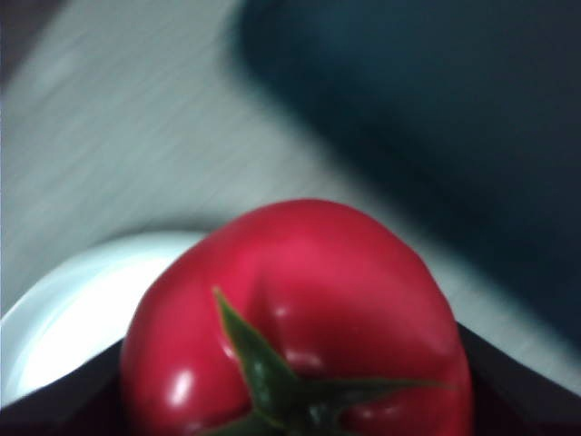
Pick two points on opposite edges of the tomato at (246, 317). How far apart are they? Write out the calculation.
Real span ≈ 6.2 cm
Opposite edges: (133, 317), (453, 317)
Apparent span = 453 - 133 = 320 px
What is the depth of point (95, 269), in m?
0.173
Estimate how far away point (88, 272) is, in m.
0.173
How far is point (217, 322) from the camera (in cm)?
7.1
